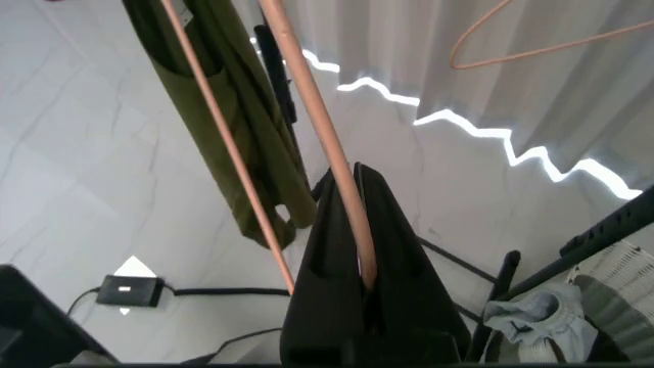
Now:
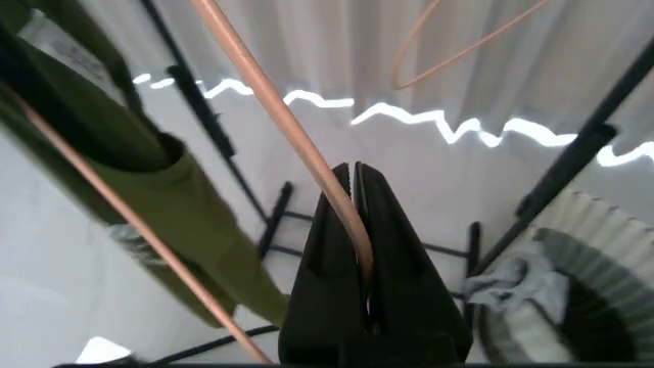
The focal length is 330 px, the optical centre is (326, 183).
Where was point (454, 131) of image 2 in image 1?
[518, 155]
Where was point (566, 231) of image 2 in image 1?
[613, 286]
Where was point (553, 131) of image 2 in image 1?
[628, 183]
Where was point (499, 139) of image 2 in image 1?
[565, 175]
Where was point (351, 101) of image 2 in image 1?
[417, 101]
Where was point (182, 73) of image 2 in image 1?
[266, 31]
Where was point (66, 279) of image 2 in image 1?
[123, 198]
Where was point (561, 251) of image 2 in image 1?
[601, 308]
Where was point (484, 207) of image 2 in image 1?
[529, 239]
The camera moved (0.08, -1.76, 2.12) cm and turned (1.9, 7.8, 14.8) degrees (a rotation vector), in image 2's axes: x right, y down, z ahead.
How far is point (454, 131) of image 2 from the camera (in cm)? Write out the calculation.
Same point in image 1: (518, 155)
Lens distortion: small
Corrected for the turn = (518, 155) rotated by (-1.9, -7.8, -14.8) degrees = (451, 128)
Parallax in x = 451 - 454 = -3 px, too small to triangulate
Estimated depth ~ 139.3 cm
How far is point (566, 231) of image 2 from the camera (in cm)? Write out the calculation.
Same point in image 1: (613, 286)
Lens distortion: small
Corrected for the turn = (613, 286) rotated by (-1.9, -7.8, -14.8) degrees = (560, 222)
Parallax in y = 222 - 231 = -9 px, too small to triangulate
Estimated depth ~ 81.7 cm
